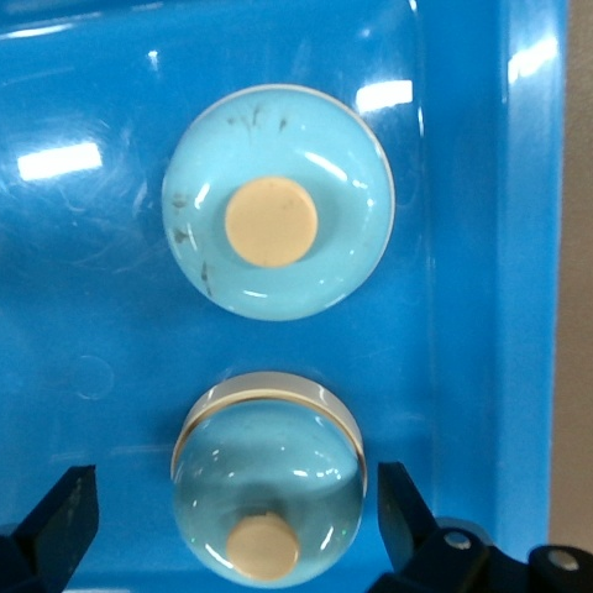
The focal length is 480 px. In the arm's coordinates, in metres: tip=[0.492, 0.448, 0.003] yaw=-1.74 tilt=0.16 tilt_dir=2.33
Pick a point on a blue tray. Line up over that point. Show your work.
Blue tray: pixel (45, 340)
Going straight down, the gripper lands at: (237, 472)
Error right in the picture ≈ -0.064 m
Error up in the picture ≈ 0.046 m
Picture right, in the arm's axes = (cos(yaw), sin(yaw)) = (cos(-1.74), sin(-1.74)) = (-0.168, -0.986)
Picture up, in the arm's axes = (-sin(yaw), cos(yaw)) = (0.986, -0.168)
Move = error right × picture right + error up × picture up = -0.064 × (-0.168, -0.986) + 0.046 × (0.986, -0.168) = (0.056, 0.055) m
Target = tip + move = (0.492, 0.448) + (0.056, 0.055) = (0.548, 0.503) m
Length of the move = √(0.056² + 0.055²) = 0.078 m
Lined up already (within 0.02 m)? 0.078 ≥ 0.02, so no
